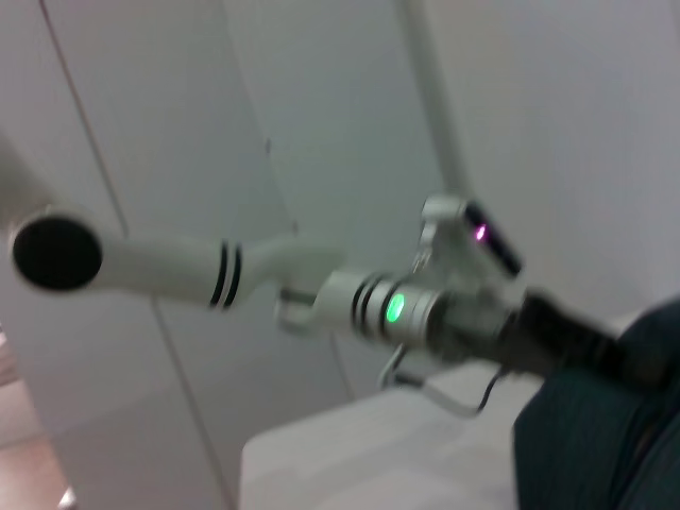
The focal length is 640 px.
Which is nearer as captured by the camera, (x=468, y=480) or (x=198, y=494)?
(x=468, y=480)

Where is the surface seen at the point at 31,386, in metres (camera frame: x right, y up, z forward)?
(-0.773, -0.315, 1.590)

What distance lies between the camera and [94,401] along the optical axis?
62.91 inches

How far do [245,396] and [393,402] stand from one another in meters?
0.920

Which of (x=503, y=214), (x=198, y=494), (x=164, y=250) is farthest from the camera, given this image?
(x=198, y=494)

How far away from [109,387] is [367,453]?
113.1 centimetres

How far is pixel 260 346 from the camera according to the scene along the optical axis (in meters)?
1.588

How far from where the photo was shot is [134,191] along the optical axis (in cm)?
155.1

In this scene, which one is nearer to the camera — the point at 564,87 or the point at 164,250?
the point at 164,250

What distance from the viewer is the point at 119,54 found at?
4.940 feet

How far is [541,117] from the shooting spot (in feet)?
3.337

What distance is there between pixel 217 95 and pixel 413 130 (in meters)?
0.468

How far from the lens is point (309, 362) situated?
159.2cm

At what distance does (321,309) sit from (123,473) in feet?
4.360

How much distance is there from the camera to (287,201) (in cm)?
154.0

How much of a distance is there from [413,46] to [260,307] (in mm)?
712

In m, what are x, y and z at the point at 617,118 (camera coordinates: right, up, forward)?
(0.340, 0.175, 0.817)

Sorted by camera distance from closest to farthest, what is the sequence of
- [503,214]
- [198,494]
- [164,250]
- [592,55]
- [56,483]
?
1. [164,250]
2. [592,55]
3. [503,214]
4. [198,494]
5. [56,483]

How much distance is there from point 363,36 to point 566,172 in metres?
0.664

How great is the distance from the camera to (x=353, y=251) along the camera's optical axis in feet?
5.069

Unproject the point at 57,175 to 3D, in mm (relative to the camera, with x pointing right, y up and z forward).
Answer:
(-686, 194, 1541)

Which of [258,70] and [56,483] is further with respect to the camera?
[56,483]

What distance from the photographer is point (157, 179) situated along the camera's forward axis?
5.083 ft
